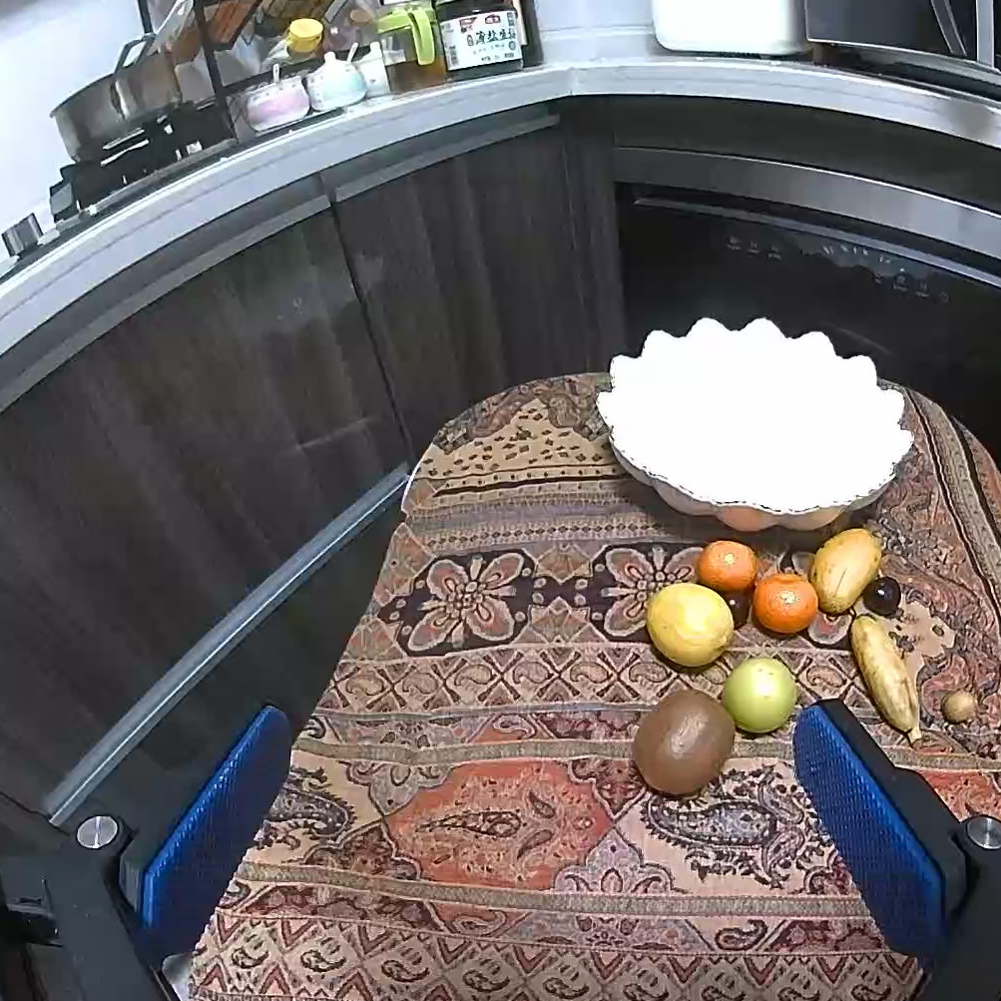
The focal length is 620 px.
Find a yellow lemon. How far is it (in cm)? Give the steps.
Location: (690, 618)
Endpoints: (658, 592), (720, 654)
Apparent size = √((720 − 658)² + (654 − 592)²) = 88 px
Physical size ≈ 5.9 cm
Distance = focal length × physical size / apparent size = 620 × 5.9 / 88 = 41.6 cm
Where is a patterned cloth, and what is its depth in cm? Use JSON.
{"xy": [462, 892], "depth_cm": 30.7}
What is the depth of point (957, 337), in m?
0.571
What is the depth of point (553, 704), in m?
0.407
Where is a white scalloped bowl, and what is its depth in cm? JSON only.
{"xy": [685, 424], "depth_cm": 58.6}
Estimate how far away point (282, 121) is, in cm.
63.8
